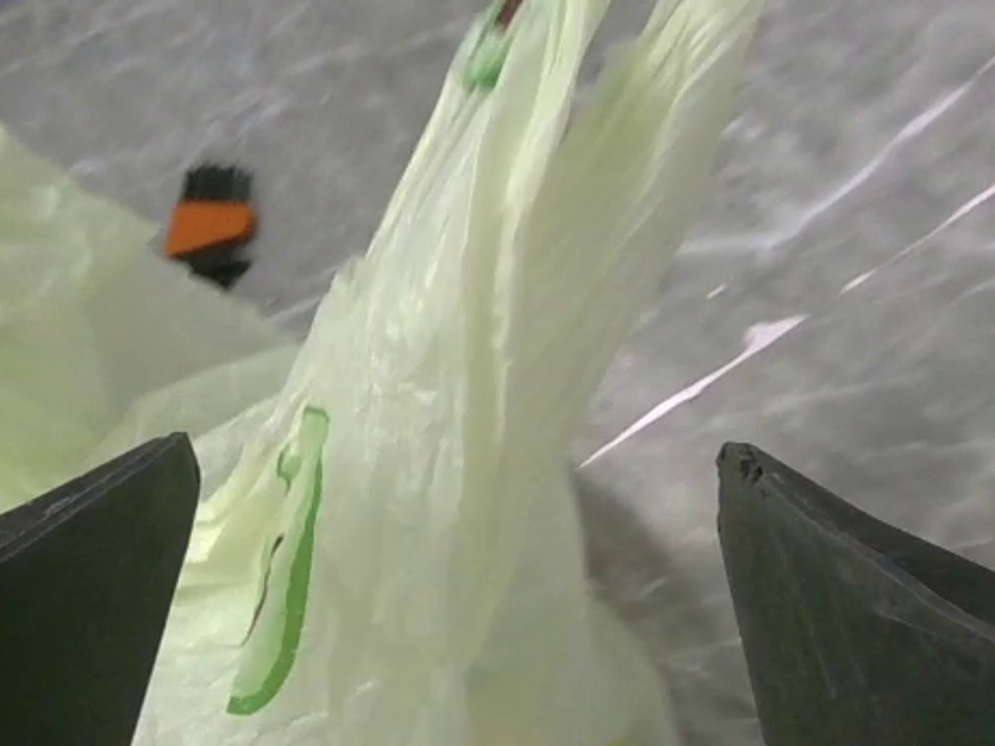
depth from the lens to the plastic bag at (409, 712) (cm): 17
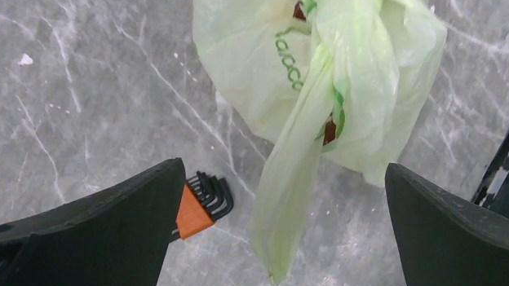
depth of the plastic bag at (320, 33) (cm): 22
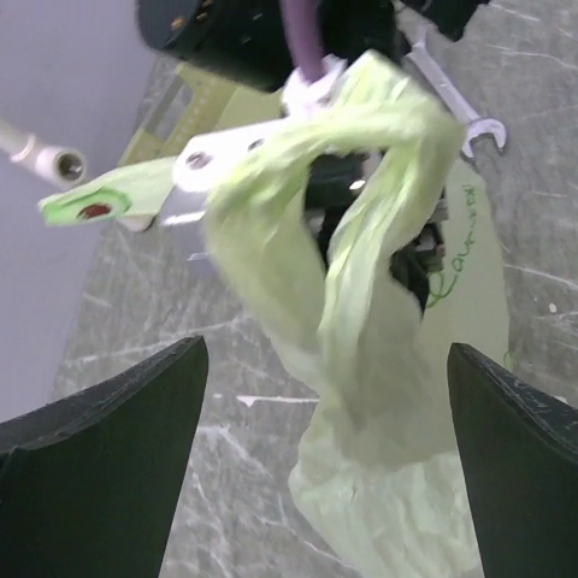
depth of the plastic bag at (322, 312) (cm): 15
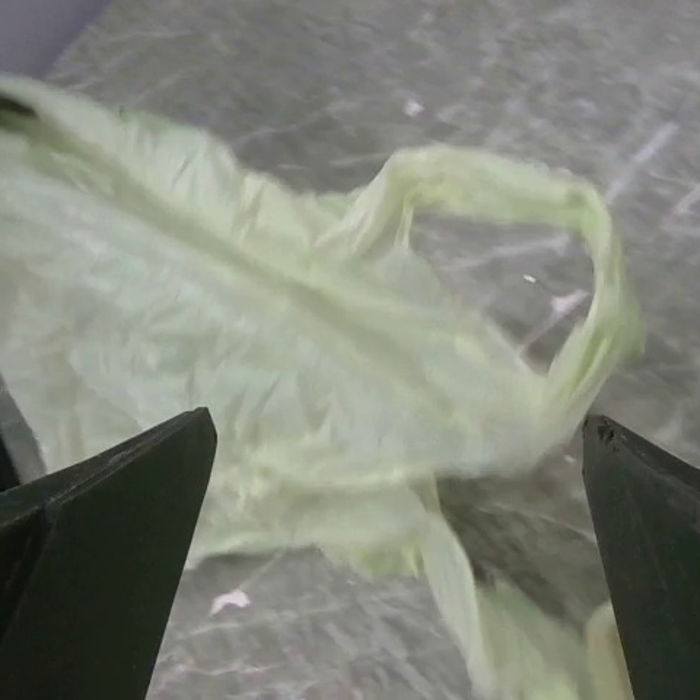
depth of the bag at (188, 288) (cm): 27
